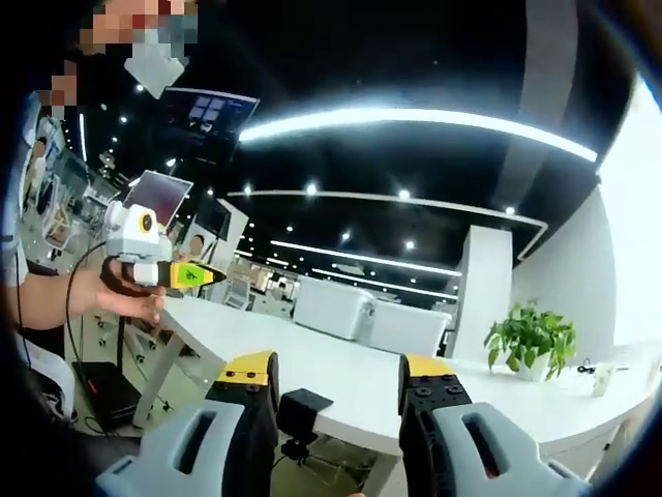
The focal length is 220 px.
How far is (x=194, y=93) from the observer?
0.664m

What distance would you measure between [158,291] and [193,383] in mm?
1518

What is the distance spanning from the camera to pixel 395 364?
66.1 cm

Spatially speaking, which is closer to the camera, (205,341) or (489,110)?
(205,341)

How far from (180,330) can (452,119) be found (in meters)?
2.158

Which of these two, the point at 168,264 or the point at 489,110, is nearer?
the point at 168,264

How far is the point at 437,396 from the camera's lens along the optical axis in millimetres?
61

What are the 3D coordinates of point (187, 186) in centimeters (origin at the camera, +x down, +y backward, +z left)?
(-27.0, -73.9, 66.0)

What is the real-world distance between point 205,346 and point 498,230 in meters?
3.723

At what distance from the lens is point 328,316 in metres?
1.132

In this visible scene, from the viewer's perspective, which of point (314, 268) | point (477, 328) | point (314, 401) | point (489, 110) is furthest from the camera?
point (314, 268)

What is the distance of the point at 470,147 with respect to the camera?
2054mm

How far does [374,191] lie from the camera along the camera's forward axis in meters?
3.281

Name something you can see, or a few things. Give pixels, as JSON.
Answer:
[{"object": "white desk", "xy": [341, 364]}]

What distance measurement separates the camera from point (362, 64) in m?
1.561

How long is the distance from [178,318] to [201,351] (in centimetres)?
13.1

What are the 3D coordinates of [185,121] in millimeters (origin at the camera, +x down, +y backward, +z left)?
(-603, -695, 733)

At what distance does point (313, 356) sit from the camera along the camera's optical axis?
1.686ft
